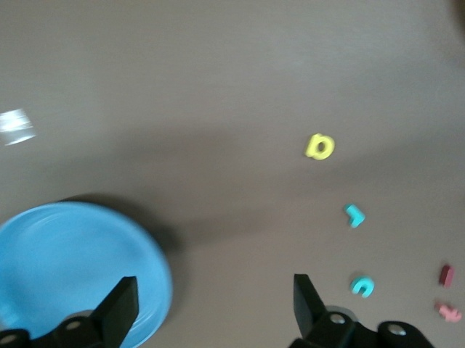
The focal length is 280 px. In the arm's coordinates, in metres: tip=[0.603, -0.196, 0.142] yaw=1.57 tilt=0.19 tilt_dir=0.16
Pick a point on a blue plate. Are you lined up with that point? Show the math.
Blue plate: pixel (67, 251)
Where the gripper would land: (220, 194)
Offset right in the image ≈ -0.178 m
Offset up in the image ≈ -0.062 m
Image right, in the arm's axes = (cos(yaw), sin(yaw)) = (cos(1.57), sin(1.57)) = (0.001, 1.000)
Image up, in the arm's axes = (-sin(yaw), cos(yaw)) = (-1.000, 0.001)
Move = offset right × image right + offset up × image up = -0.178 × (0.001, 1.000) + (-0.062) × (-1.000, 0.001) = (0.062, -0.178) m
Goal = tip + move = (0.603, -0.196) + (0.062, -0.178) = (0.665, -0.374) m
Distance to move = √(0.062² + (-0.178)²) = 0.188 m
Lined up (within 0.02 m)? 0.188 ≥ 0.02, so no
